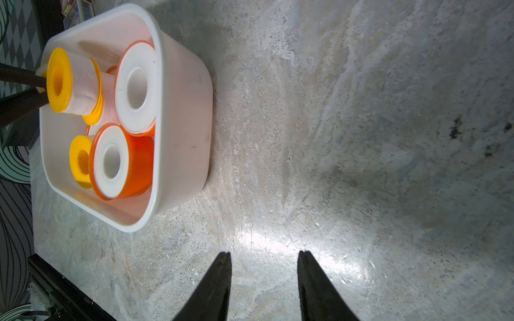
What would it take, sideways and vertically, for the arm to point at the yellow roll at (81, 144), in cm? -> Left: 21.3 cm, up: 0.7 cm.
How far do the fingertips need to slide left or right to match up with the white storage box at (100, 38), in cm? -> Left: 15.4 cm.
How far forward, along the gripper's axis, is the yellow roll at (81, 144) from the tips of the jaws, in cm? -> Approx. 13.4 cm.
fingertips to the white storage box at (100, 38), forward component along the approach axis only, in cm? -> Approx. 13.7 cm.
In the picture from the camera on the wrist, what's the up/down difference between the white storage box at (100, 38) and the gripper's direction line, in cm? -> Up: 10.7 cm.
